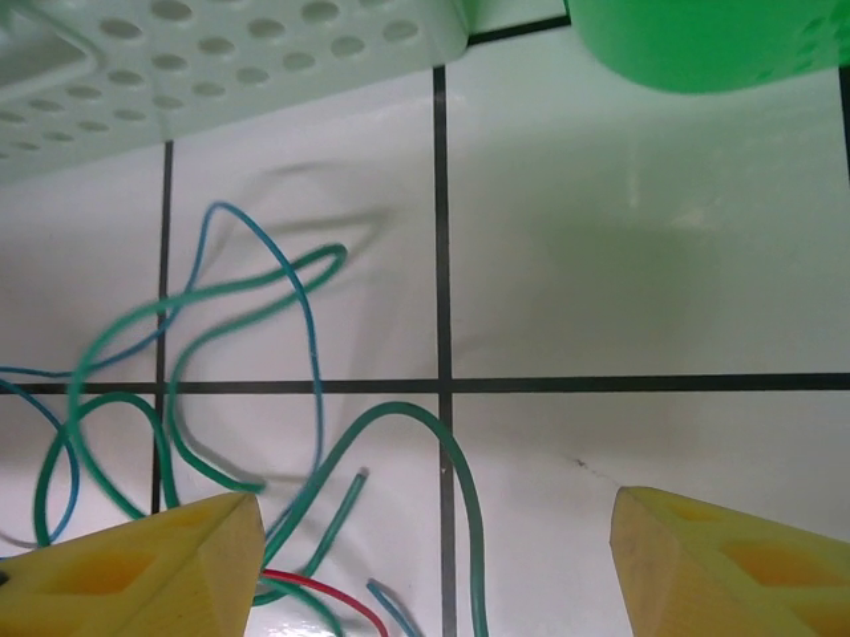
Along the image's horizontal axis, which side of the green basket seen at column 671, row 45 do the jaws fall on? Format: JSON
=> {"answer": "left"}
What horizontal direction, left or right, takes the white basket seen at column 104, row 78 to the green basket seen at column 671, row 45 in this picture? Format: JSON
=> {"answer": "right"}
To decrease the distance from the white basket seen at column 104, row 78, which vertical direction in the image should the gripper take? Format: JSON
=> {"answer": "up"}
